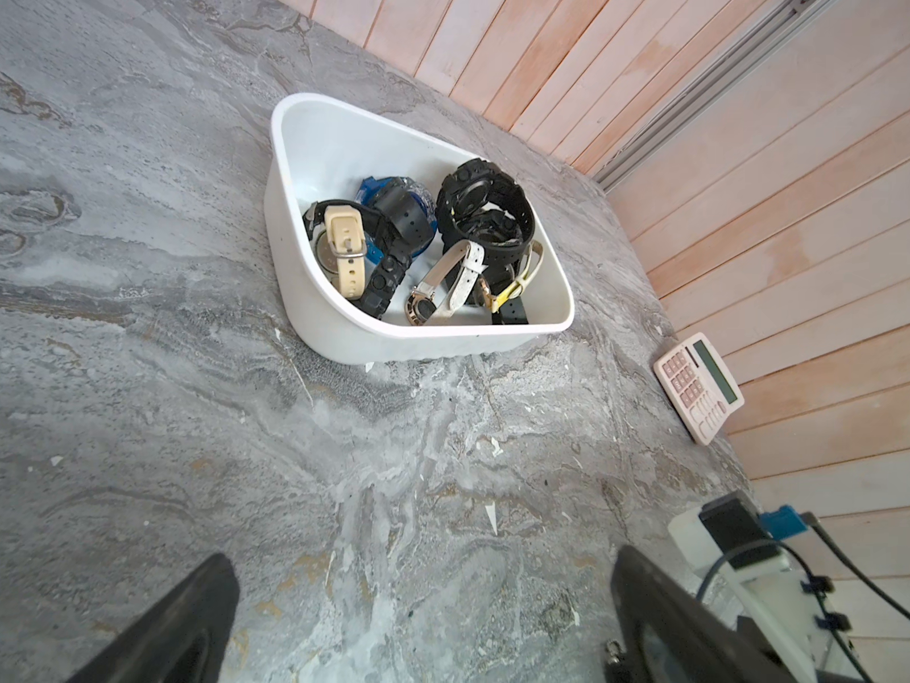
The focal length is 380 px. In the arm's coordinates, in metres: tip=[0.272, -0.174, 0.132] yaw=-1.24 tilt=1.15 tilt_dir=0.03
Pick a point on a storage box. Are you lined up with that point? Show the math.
Storage box: pixel (336, 143)
Spot straight below the gripper: (282, 592)
Error right in the image ~ -0.029 m, after correcting for the viewing angle (in raw pixels, the point is right of the landing spot)
Error up in the image ~ 0.249 m
Image right, in the arm's axes = (cos(yaw), sin(yaw)) = (cos(-1.24), sin(-1.24)) = (0.325, -0.946)
Image up, in the arm's axes = (-sin(yaw), cos(yaw)) = (0.946, 0.325)
Move = error right * image right + error up * image up = -0.029 * (0.325, -0.946) + 0.249 * (0.946, 0.325) = (0.226, 0.108) m
Goal = tip + move = (0.272, -0.174) + (0.226, 0.108) = (0.498, -0.066) m
Distance to move = sqrt(0.226**2 + 0.108**2) = 0.250 m
Lined up (within 0.02 m)? 0.250 >= 0.02, so no
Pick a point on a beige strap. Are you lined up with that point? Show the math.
Beige strap: pixel (340, 217)
Spot straight below the gripper: (282, 592)
Error right in the image ~ -0.021 m, after correcting for the viewing angle (in raw pixels, the point is right of the landing spot)
Error up in the image ~ 0.166 m
Image right, in the arm's axes = (cos(yaw), sin(yaw)) = (cos(-1.24), sin(-1.24)) = (0.325, -0.946)
Image up, in the arm's axes = (-sin(yaw), cos(yaw)) = (0.946, 0.325)
Move = error right * image right + error up * image up = -0.021 * (0.325, -0.946) + 0.166 * (0.946, 0.325) = (0.150, 0.074) m
Goal = tip + move = (0.272, -0.174) + (0.150, 0.074) = (0.422, -0.100) m
Distance to move = sqrt(0.150**2 + 0.074**2) = 0.167 m
Lined up (within 0.02 m)? 0.167 >= 0.02, so no
